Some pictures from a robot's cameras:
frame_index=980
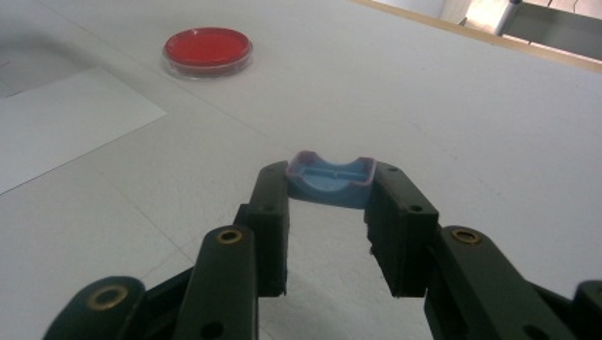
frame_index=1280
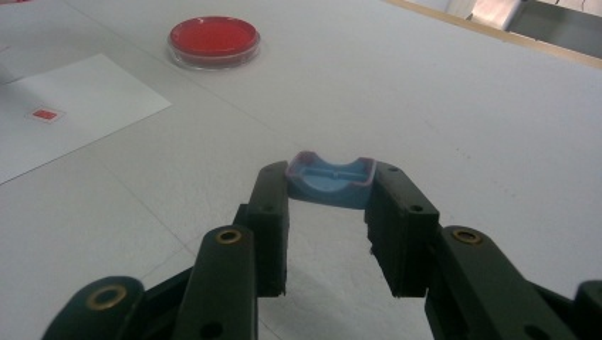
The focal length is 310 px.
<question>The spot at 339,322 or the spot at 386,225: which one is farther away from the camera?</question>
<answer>the spot at 339,322</answer>
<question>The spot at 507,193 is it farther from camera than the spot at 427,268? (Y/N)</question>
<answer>Y</answer>
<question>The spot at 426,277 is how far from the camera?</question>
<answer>about 75 mm</answer>
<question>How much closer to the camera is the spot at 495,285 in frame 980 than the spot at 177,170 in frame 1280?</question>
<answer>123 mm</answer>
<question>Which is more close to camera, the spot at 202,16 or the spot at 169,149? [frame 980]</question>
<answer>the spot at 169,149</answer>
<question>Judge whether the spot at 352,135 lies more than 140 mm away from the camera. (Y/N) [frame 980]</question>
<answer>Y</answer>
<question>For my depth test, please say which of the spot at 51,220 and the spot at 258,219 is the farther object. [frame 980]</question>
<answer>the spot at 51,220</answer>
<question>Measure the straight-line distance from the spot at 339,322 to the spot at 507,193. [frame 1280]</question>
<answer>about 132 mm</answer>
